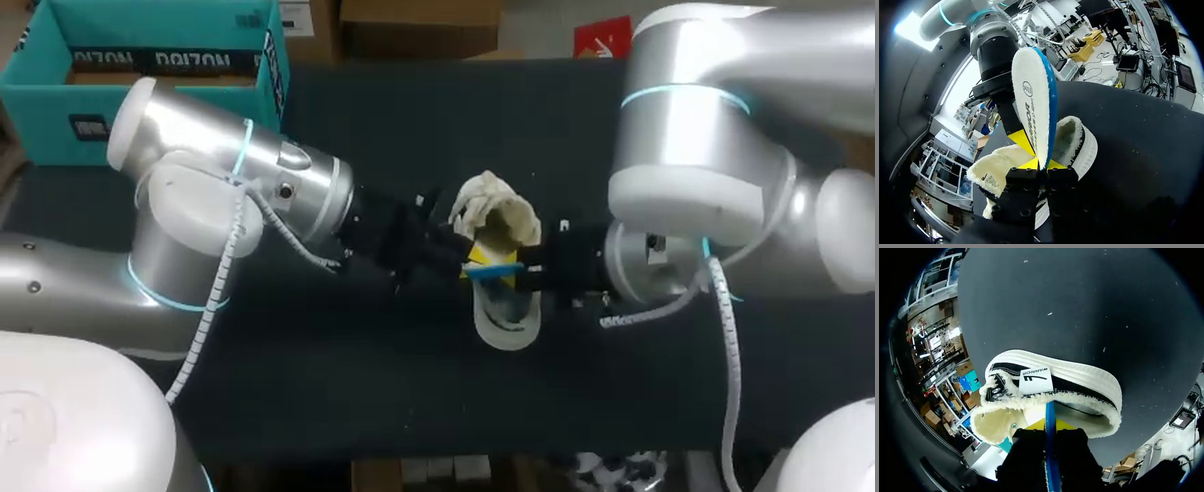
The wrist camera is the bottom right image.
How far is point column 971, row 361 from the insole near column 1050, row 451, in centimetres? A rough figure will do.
~53 centimetres

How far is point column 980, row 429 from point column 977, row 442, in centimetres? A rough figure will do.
~404 centimetres

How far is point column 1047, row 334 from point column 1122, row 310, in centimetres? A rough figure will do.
~10 centimetres

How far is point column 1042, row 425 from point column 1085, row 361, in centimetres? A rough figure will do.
~9 centimetres

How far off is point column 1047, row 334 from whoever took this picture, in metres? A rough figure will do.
~0.13 metres

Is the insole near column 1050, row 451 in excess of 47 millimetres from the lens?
Yes

